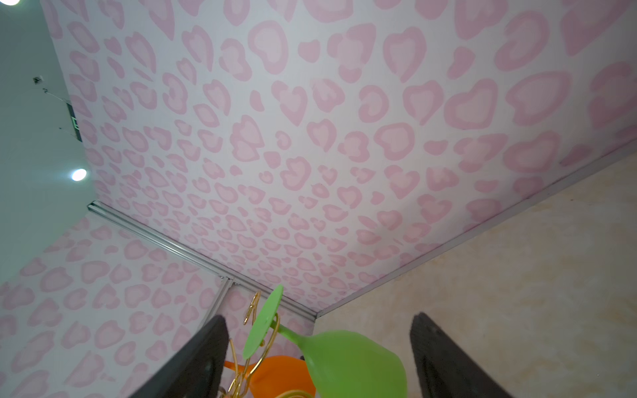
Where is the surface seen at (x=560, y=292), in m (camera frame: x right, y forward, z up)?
(0.327, 0.297, -0.115)

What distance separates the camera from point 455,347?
0.073m

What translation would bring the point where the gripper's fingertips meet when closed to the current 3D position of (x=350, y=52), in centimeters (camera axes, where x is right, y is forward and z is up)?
(5.2, 24.8, 26.3)

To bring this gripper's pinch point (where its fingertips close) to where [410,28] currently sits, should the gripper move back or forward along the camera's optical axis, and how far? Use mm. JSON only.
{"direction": "forward", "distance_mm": 210}

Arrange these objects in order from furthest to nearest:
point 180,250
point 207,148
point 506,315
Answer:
point 180,250 > point 207,148 > point 506,315

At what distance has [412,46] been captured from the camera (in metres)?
0.317

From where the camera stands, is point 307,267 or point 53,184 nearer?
point 307,267

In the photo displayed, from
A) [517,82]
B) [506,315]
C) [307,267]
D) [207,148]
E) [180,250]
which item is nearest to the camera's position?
[517,82]

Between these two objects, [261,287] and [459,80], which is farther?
[261,287]

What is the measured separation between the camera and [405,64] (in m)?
0.333

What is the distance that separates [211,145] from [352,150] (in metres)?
0.340

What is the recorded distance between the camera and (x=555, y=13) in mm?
262

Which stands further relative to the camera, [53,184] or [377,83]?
[53,184]

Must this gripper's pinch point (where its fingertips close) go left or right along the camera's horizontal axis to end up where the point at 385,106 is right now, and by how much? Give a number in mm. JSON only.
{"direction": "right", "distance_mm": 117}

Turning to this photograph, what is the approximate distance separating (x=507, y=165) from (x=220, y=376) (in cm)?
48.9

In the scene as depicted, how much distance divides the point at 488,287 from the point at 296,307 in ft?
2.474

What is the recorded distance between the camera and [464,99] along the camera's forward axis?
34.1 centimetres

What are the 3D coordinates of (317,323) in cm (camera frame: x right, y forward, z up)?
(0.3, 90.4, -46.6)

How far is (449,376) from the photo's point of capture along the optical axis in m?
0.068

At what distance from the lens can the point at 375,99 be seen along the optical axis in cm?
37.6

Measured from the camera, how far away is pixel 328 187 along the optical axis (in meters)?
0.523

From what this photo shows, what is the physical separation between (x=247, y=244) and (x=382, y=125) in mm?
586

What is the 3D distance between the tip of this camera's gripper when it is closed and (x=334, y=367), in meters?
0.184

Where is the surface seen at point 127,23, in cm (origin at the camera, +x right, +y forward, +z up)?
(-34.7, 40.8, 30.3)

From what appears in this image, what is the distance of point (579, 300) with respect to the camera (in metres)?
0.278

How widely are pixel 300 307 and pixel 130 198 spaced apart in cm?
74.9

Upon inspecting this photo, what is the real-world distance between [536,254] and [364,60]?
1.262ft
